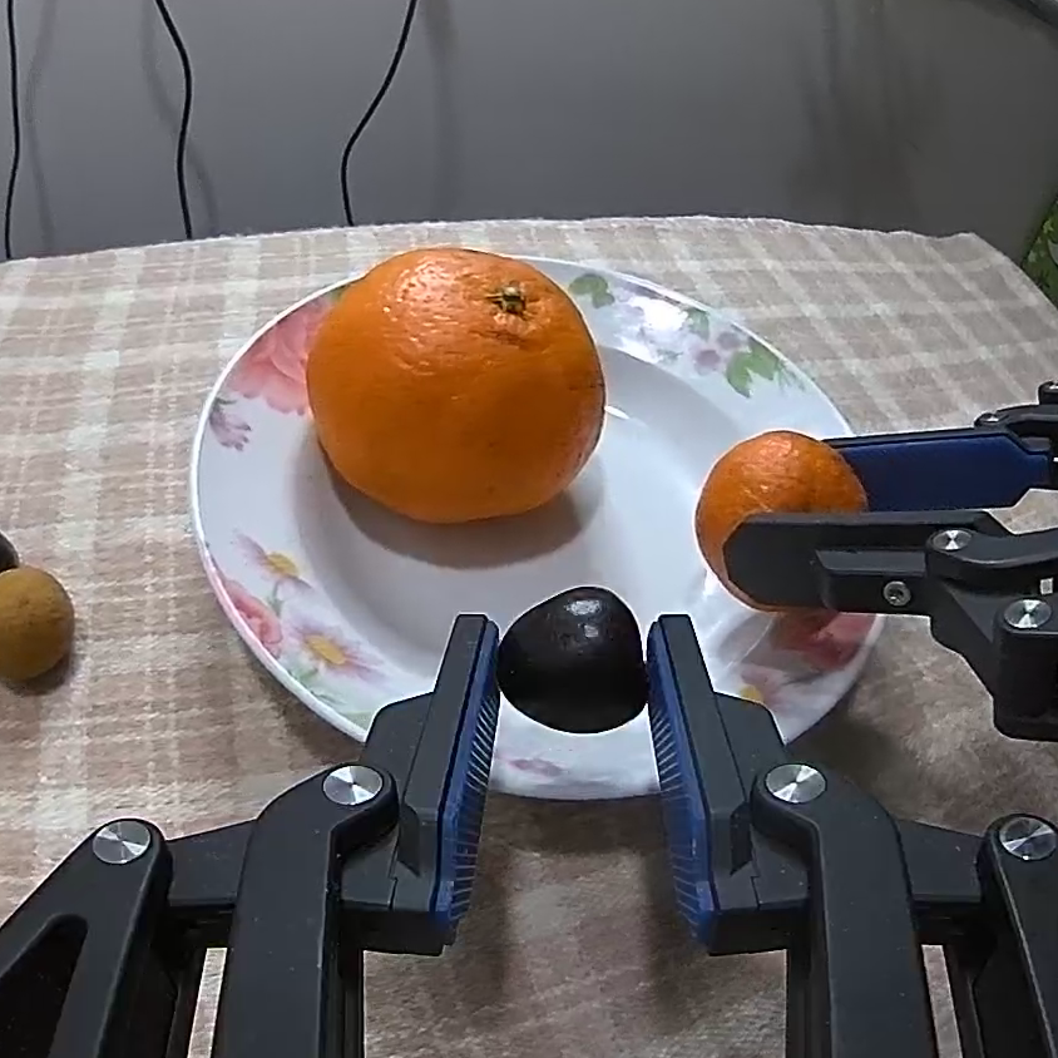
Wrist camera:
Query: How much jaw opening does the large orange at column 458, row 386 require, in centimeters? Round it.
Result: roughly 7 cm
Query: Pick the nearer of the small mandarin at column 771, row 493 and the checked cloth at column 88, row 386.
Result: The small mandarin is closer.
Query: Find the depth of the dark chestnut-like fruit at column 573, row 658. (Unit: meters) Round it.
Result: The depth is 0.11 m.
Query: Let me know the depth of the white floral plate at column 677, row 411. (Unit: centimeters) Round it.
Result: About 24 cm from the camera.
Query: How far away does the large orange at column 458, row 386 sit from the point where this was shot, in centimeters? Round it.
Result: It's about 16 cm away.
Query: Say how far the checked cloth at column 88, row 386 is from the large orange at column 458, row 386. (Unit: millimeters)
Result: Somewhere around 142 mm.
